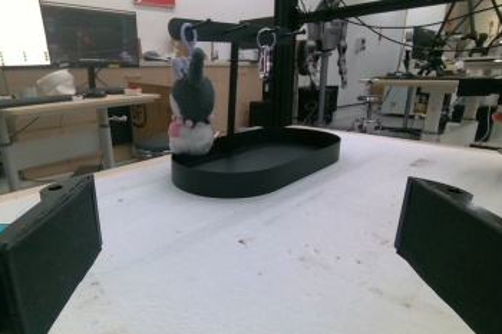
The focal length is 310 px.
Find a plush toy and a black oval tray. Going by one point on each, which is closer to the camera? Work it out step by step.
Plush toy: pixel (192, 96), depth ≈ 36.6 cm
Black oval tray: pixel (260, 159), depth ≈ 47.4 cm
Compare the depths: 36.6 < 47.4
Closer: plush toy
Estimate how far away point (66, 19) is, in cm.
166.3
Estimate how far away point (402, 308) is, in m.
0.178
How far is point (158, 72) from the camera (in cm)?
268.4
